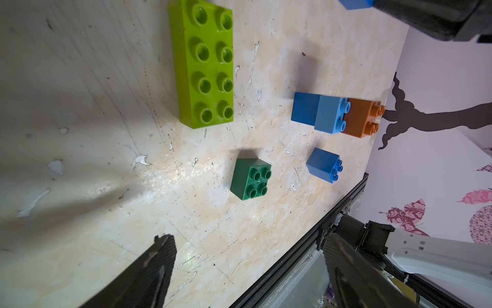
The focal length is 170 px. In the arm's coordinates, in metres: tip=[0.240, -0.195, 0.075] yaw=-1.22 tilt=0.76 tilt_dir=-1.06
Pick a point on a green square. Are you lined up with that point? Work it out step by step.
Green square: pixel (251, 178)
Where the gripper would land if lowered vertically: (193, 192)
Offset right in the image ≈ 0.047 m
Offset up in the image ≈ 0.002 m
Image right, in the arm's axes = (cos(yaw), sin(yaw)) = (cos(-1.22), sin(-1.22)) = (0.344, -0.939)
Image up, in the arm's axes = (-sin(yaw), cos(yaw)) = (0.939, 0.344)
Move = offset right × image right + offset up × image up = 0.047 × (0.344, -0.939) + 0.002 × (0.939, 0.344) = (0.018, -0.043) m
Goal = tip + move = (0.240, -0.195) + (0.018, -0.043) = (0.258, -0.238) m
Distance to move = √(0.018² + (-0.043)²) = 0.047 m
Lined up (within 0.02 m)? 0.047 ≥ 0.02, so no
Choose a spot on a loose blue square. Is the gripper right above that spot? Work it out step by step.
Loose blue square: pixel (324, 165)
Where the gripper would land if lowered vertically: (193, 192)
Offset right in the image ≈ 0.192 m
Offset up in the image ≈ -0.033 m, ignoring height (the point only appears above the landing spot because of the viewpoint)
Image right, in the arm's axes = (cos(yaw), sin(yaw)) = (cos(-1.22), sin(-1.22)) = (0.344, -0.939)
Image up, in the arm's axes = (-sin(yaw), cos(yaw)) = (0.939, 0.344)
Move = offset right × image right + offset up × image up = 0.192 × (0.344, -0.939) + (-0.033) × (0.939, 0.344) = (0.035, -0.192) m
Goal = tip + move = (0.240, -0.195) + (0.035, -0.192) = (0.275, -0.387) m
Distance to move = √(0.035² + (-0.192)²) = 0.195 m
Lined up (within 0.02 m)? 0.195 ≥ 0.02, so no
